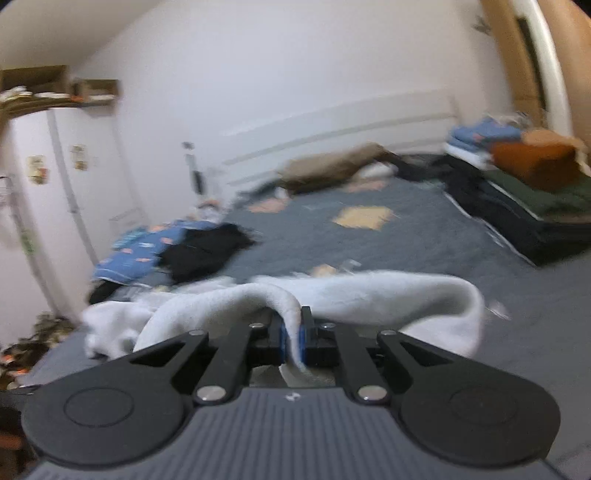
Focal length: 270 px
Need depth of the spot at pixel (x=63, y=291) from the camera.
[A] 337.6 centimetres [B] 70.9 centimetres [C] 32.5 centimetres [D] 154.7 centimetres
[D]

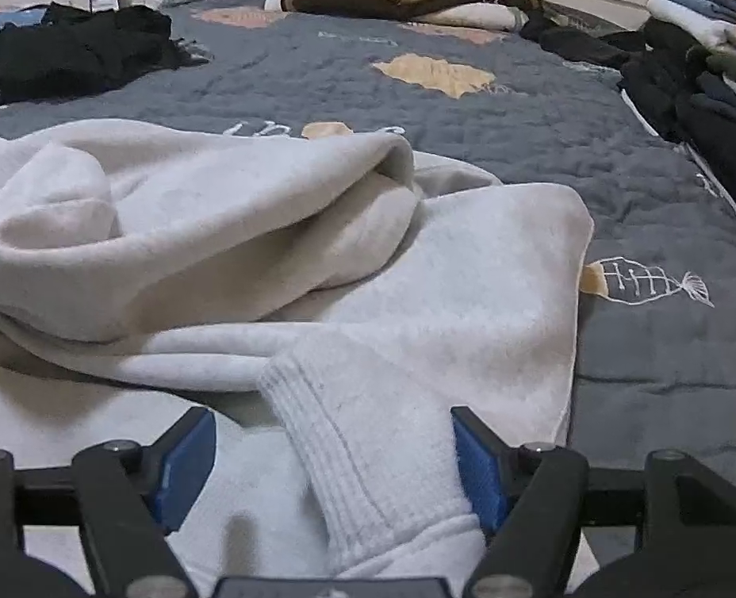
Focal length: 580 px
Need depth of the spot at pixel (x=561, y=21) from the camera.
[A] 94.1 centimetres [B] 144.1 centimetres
[B]

